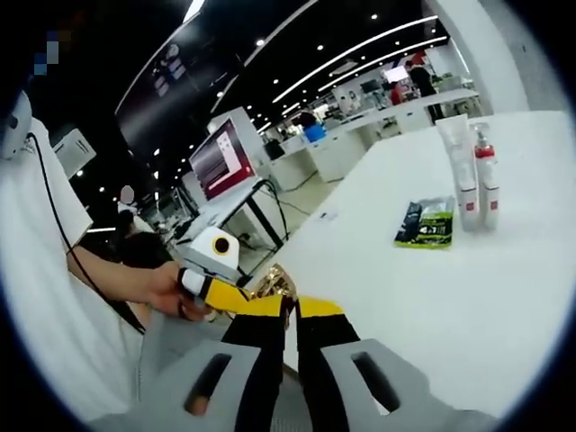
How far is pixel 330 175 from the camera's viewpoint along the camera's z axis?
9.944 feet

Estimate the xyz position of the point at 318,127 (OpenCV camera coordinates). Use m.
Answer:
(0.466, -1.405, 2.896)

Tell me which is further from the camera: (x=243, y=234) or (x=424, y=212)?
(x=243, y=234)

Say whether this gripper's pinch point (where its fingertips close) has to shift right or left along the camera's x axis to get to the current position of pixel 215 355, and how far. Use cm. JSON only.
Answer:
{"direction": "left", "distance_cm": 3.8}

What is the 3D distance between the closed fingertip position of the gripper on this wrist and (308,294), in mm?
226

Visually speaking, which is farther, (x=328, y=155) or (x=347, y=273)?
(x=328, y=155)

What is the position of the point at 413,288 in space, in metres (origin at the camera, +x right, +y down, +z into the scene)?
(0.180, 0.111, 0.219)

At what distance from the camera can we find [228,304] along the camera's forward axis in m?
0.147

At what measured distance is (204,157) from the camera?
0.694 meters

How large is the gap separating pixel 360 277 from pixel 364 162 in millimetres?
661

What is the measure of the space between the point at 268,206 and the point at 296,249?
164.9 cm

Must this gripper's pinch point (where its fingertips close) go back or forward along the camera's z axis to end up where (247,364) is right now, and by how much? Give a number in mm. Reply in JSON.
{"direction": "back", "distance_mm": 80}

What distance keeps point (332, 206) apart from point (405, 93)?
4.654m

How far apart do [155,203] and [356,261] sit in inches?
207.97

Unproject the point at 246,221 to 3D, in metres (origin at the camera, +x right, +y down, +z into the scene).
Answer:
(-0.480, 0.102, 2.057)

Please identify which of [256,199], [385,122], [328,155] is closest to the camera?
[256,199]

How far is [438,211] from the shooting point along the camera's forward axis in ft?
0.987

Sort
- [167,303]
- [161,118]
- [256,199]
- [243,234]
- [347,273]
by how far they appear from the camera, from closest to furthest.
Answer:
1. [167,303]
2. [347,273]
3. [161,118]
4. [256,199]
5. [243,234]

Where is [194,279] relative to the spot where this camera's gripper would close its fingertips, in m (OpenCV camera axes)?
(-0.112, 0.016, 0.047)

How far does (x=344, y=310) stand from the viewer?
0.259 m

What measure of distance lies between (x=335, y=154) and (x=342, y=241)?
101.58 inches

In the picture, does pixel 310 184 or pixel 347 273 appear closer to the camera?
pixel 347 273

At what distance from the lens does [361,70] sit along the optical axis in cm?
441.1

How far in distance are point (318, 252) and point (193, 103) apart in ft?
1.982

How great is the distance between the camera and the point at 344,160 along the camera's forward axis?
2718mm

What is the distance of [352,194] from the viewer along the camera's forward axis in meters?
0.591

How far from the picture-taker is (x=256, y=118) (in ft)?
15.455
